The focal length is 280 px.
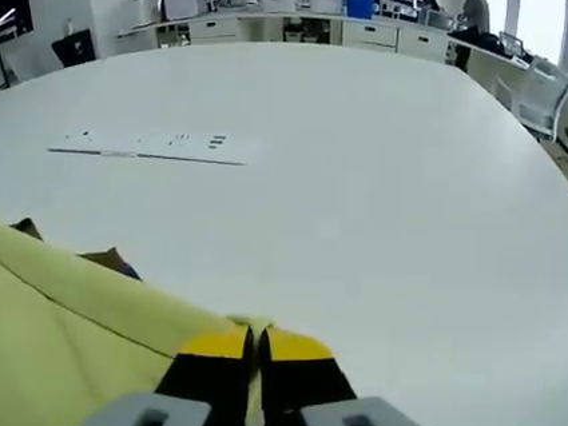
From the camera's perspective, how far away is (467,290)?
151 mm

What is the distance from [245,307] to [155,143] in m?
0.22

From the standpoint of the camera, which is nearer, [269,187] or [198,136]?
[269,187]

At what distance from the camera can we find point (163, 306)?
0.12 metres

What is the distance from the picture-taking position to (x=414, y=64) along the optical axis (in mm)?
570

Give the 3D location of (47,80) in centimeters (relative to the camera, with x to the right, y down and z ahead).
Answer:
(-88.2, -49.9, 69.3)

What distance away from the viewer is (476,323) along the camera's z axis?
13.3 cm

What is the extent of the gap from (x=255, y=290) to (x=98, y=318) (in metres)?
0.09

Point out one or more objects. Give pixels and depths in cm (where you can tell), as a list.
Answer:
- yellow garment [8,350]
- white strip [149,146]: 27.2 cm

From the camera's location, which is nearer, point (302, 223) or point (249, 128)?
point (302, 223)

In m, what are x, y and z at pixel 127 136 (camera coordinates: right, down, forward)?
(-0.186, -0.091, 0.291)

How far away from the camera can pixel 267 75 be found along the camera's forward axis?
0.45m

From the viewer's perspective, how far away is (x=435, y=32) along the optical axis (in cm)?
153.0

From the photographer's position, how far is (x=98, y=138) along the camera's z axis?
294mm

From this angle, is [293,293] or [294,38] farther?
[294,38]

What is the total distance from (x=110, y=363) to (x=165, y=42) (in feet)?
11.32

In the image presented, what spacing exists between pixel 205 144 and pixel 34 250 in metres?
0.19

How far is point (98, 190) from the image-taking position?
0.22 metres
